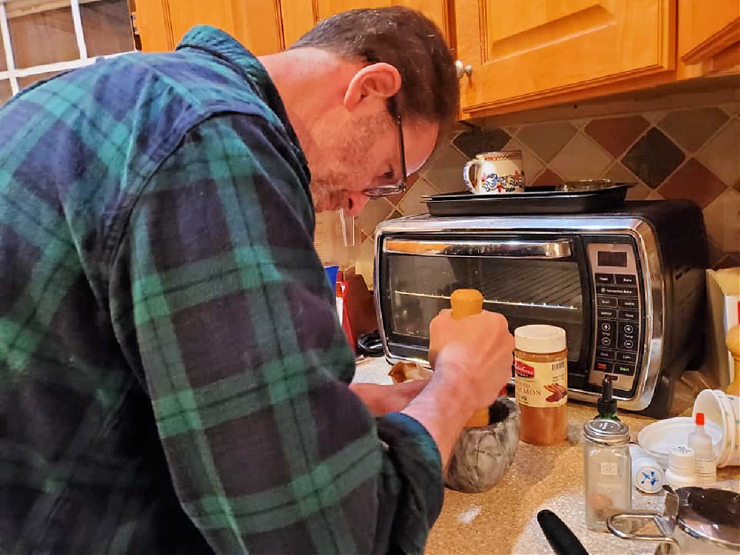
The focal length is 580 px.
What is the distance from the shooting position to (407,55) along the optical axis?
62 centimetres

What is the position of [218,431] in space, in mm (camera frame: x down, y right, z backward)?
(95, -93, -358)

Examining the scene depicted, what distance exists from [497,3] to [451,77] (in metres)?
0.41

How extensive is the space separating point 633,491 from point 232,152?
66cm

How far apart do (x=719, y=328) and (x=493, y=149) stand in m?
0.67

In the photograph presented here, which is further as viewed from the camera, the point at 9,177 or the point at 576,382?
the point at 576,382

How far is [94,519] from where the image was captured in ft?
1.35

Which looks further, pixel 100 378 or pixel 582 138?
pixel 582 138

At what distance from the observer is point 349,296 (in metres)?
1.40

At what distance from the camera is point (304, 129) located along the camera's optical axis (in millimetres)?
575

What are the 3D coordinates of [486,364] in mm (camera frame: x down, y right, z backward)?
(98, 132, -660)

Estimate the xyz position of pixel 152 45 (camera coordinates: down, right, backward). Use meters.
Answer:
(-0.54, -0.51, -1.36)

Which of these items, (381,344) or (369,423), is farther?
(381,344)

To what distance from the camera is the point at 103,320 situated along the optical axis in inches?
15.1

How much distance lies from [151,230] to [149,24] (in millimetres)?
1210

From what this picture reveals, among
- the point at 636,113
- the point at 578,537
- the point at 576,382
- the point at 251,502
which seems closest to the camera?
the point at 251,502

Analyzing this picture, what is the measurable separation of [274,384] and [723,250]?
44.6 inches

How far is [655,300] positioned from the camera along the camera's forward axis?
83 cm

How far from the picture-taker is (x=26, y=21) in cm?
220

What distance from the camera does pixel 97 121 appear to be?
1.31 ft

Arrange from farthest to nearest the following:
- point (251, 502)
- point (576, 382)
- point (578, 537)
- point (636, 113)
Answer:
point (636, 113) → point (576, 382) → point (578, 537) → point (251, 502)

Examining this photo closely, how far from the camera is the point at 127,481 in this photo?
422mm

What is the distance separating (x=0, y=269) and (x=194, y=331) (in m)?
0.15
